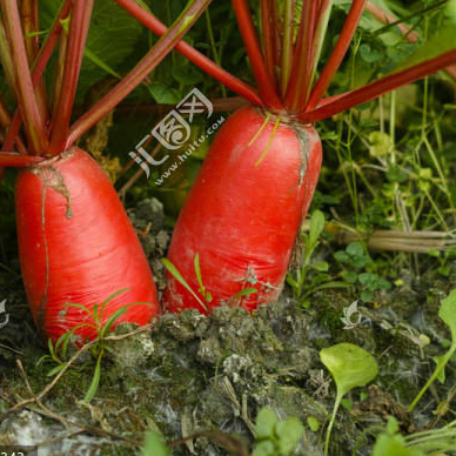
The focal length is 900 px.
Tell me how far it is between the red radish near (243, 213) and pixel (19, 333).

14.5 cm.

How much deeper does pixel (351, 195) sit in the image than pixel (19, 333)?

8.0 cm.

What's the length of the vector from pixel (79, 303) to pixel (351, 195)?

20.5 cm.

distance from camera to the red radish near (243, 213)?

49.9 cm.

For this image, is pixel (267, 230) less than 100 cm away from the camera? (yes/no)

Yes.

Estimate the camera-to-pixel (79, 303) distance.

48.6 cm.

